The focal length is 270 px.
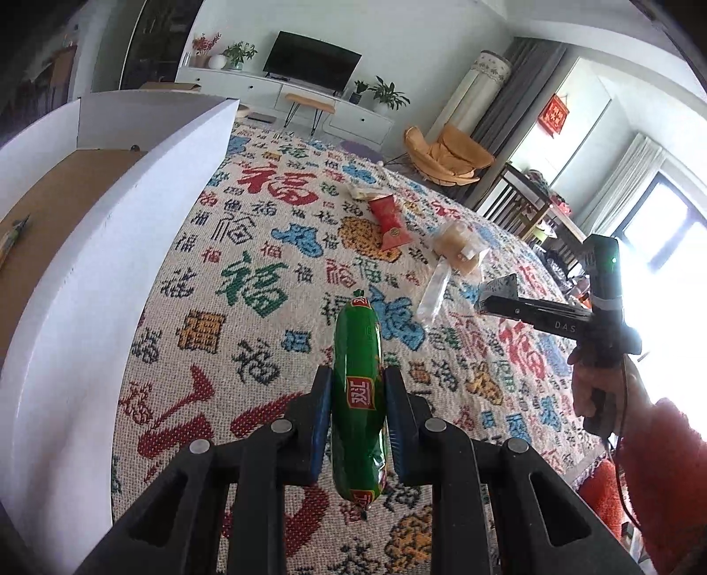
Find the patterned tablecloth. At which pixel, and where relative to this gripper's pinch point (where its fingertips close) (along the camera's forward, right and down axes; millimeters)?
[248, 283], offset (88, -93, -52)

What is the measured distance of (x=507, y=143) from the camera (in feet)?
6.282

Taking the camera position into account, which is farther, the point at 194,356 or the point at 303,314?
the point at 303,314

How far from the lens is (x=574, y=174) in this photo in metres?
2.034

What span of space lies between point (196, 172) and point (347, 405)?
0.262 meters

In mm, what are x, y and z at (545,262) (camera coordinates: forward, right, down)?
(874, 735, -164)

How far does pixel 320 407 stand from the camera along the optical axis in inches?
3.42

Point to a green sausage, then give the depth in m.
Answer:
[356,336], 0.116 m

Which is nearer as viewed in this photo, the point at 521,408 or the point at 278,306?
the point at 278,306

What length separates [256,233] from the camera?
0.859ft

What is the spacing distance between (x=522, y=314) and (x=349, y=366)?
0.673 feet

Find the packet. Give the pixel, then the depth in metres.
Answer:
(499, 288), 0.271 metres

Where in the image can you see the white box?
[133,221]

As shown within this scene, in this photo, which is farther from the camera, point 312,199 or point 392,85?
point 392,85

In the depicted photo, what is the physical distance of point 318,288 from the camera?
0.825ft

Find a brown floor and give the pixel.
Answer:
(53, 199)

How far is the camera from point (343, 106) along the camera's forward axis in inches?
81.95

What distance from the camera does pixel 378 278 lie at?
301 mm

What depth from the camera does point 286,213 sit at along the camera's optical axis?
0.990 ft

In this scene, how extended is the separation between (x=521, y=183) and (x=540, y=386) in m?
2.246

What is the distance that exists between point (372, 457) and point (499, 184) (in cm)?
265.8

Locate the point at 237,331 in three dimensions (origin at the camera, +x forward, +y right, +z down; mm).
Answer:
(187, -89, 20)
